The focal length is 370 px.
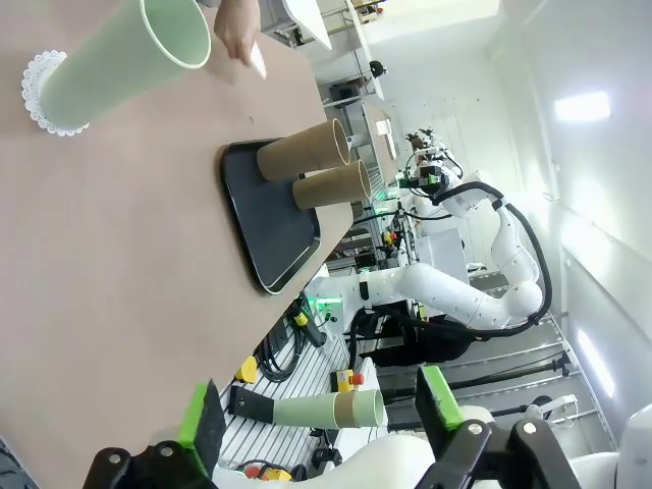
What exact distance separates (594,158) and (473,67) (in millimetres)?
2432

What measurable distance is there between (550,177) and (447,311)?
3.703 metres

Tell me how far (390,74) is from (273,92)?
185.72 inches

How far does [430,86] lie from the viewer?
187.33 inches

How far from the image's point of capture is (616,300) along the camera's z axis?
8.936 ft

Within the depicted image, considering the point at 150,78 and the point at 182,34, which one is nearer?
the point at 150,78

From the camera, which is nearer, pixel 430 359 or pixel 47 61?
pixel 47 61

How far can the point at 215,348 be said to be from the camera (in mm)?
454

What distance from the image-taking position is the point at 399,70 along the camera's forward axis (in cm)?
478.4

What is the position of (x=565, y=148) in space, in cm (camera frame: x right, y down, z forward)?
(259.6, -107.0, 328.6)

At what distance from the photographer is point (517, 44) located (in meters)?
3.650

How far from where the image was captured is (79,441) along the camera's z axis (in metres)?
0.238

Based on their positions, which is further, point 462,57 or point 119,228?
point 462,57

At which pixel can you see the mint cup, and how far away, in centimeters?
(122, 63), 21.6 centimeters

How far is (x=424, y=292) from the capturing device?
3.379 feet

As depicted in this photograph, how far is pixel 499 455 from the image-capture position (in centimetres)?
8.5

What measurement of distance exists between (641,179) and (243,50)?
3046 mm

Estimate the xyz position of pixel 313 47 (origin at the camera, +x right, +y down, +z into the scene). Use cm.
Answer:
(-13.1, -229.3, 380.9)
